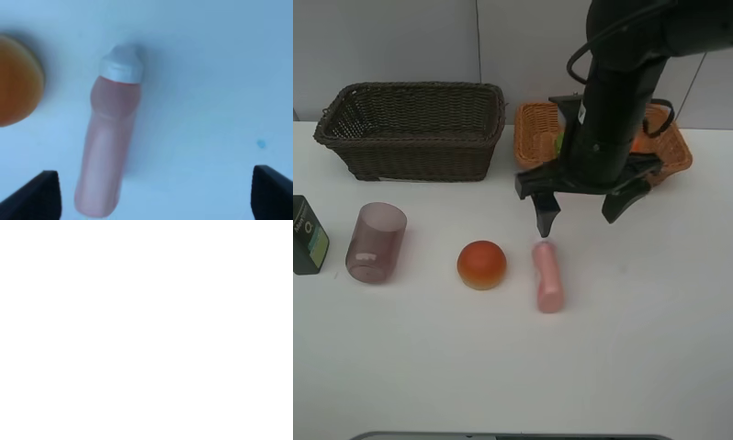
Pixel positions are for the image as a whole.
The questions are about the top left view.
The left/right gap between the gripper fingers and the red-orange fruit near (16,82) measures 81 millimetres left.
Counting only the direction the gripper points, the red-orange fruit near (16,82) is ahead of the jaw tips by 60 millimetres.
To be level with the pink bottle near (112,147), the gripper must still advance 52 millimetres.
